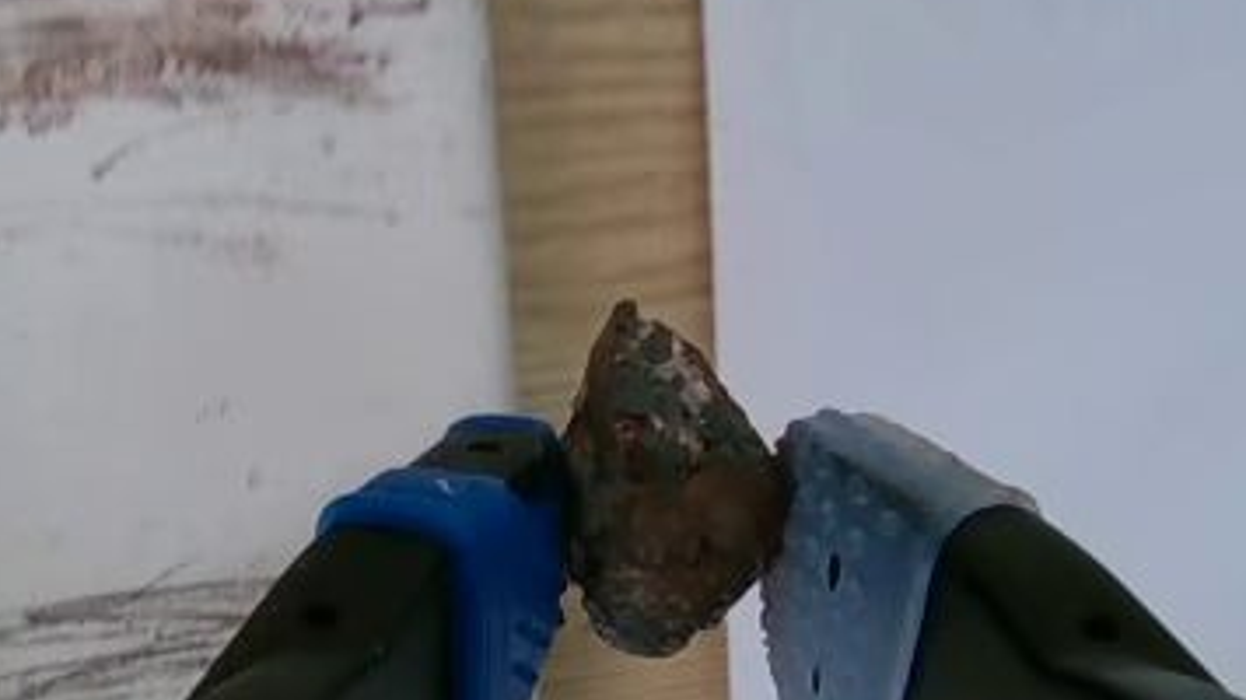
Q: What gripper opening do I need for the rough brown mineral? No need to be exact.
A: 2 cm.
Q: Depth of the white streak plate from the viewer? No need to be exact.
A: 12 cm.
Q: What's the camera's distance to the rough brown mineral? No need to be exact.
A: 13 cm.
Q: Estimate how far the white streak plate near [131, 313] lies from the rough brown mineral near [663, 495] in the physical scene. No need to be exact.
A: 5 cm.
